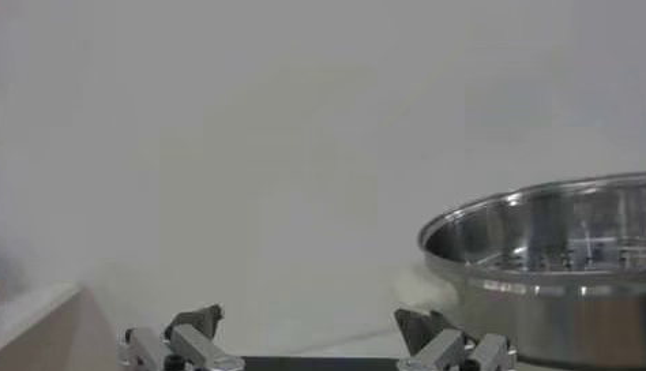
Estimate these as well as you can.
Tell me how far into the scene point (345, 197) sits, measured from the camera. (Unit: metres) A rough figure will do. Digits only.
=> 0.69
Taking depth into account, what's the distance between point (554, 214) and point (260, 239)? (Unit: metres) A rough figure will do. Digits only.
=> 0.40
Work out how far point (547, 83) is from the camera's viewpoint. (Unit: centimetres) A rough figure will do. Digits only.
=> 68
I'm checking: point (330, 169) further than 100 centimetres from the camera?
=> no
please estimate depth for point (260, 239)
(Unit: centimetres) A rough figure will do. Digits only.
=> 70
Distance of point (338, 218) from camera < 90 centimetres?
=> yes
